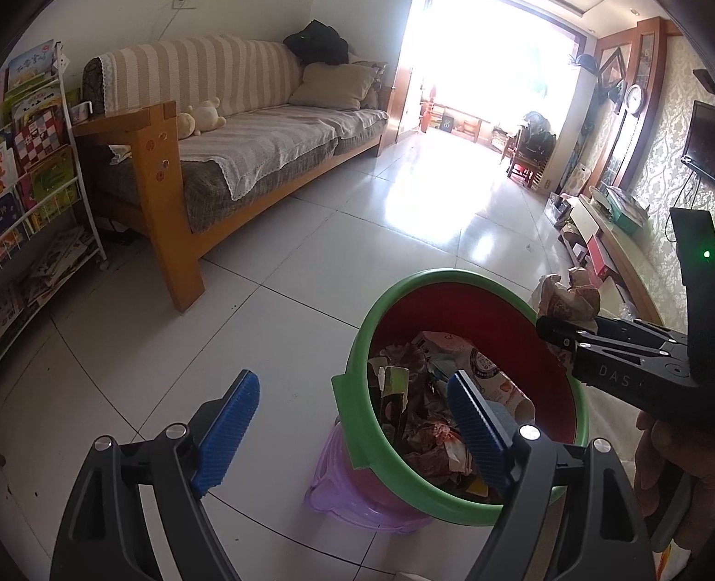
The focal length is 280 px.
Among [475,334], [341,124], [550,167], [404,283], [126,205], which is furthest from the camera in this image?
[550,167]

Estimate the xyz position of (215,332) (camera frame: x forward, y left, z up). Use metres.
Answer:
(0.711, 0.395, -0.115)

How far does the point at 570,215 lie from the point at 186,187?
7.182ft

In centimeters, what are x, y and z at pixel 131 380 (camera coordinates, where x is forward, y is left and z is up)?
(54.2, 59.4, -23.1)

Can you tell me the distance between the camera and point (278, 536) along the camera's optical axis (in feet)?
1.271

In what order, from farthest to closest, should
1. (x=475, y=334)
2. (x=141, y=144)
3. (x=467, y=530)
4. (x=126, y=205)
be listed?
(x=126, y=205), (x=467, y=530), (x=141, y=144), (x=475, y=334)

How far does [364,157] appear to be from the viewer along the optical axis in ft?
6.434

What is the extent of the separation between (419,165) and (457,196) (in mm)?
548

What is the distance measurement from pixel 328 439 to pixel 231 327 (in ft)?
1.326

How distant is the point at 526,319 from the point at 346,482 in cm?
32.1

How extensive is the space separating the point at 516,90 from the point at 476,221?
3.274 m

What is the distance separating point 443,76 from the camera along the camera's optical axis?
3.210 m

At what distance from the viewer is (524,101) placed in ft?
9.460

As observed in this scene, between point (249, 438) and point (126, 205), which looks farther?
point (126, 205)

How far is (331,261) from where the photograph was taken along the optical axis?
39.92 inches

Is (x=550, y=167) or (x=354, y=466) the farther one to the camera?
(x=550, y=167)

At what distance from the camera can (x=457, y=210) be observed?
1576 mm

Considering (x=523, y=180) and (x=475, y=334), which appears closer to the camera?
(x=475, y=334)

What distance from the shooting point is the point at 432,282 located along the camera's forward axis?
10.79 inches

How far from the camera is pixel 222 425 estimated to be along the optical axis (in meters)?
0.078

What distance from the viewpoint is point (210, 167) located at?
61.1 cm

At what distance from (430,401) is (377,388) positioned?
75 millimetres

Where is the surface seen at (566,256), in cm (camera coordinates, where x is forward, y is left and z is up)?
(153.6, -142.0, 24.3)
